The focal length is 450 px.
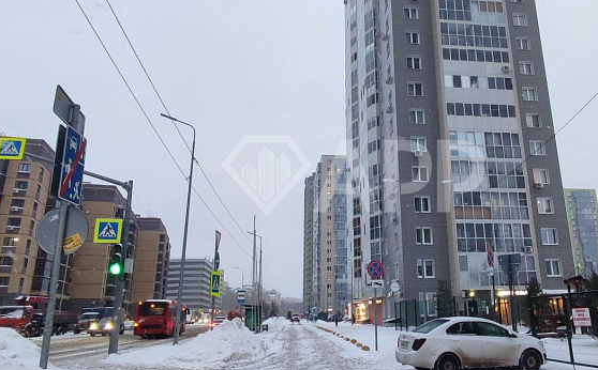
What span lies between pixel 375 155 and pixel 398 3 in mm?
17690

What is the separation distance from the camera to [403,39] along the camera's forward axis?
49550 millimetres

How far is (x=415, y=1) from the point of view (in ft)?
166

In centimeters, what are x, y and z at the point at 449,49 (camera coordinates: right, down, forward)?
(1611, -1444, 4626)

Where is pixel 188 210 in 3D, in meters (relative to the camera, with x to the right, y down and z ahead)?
(-5.28, 1.20, 23.11)

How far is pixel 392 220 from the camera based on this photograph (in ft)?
157

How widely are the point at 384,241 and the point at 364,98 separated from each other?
19.8 m

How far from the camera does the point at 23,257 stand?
78.5 m

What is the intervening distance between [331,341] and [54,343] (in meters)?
15.2

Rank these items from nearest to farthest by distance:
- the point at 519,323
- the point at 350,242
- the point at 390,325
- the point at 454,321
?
1. the point at 454,321
2. the point at 519,323
3. the point at 390,325
4. the point at 350,242

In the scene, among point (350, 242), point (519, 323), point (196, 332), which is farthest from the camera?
point (350, 242)

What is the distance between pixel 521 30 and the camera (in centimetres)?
4688

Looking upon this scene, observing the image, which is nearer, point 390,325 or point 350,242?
point 390,325

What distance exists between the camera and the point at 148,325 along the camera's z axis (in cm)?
3007

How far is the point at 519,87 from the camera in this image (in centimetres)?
4519

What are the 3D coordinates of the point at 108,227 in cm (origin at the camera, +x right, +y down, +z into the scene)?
(-745, 166, 1926)

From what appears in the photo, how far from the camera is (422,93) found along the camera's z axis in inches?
1870

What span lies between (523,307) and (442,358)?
106 feet

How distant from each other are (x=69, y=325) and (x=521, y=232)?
44.0 m

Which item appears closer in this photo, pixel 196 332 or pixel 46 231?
pixel 46 231

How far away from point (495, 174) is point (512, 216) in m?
4.38

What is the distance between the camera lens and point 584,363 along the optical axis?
12189mm

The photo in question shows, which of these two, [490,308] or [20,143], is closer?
[20,143]
